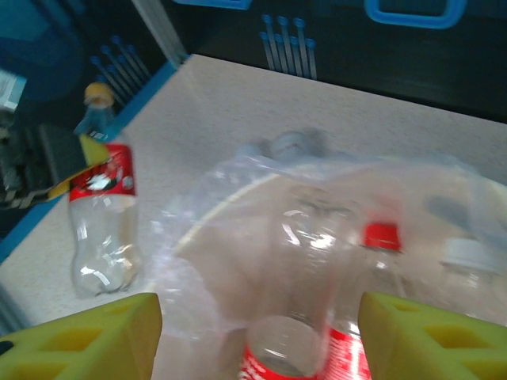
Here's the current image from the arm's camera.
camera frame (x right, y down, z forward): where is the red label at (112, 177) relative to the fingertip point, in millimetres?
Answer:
(-161, -52, 252)
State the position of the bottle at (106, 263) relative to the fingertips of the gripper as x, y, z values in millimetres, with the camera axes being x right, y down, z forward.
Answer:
(-163, 42, 244)
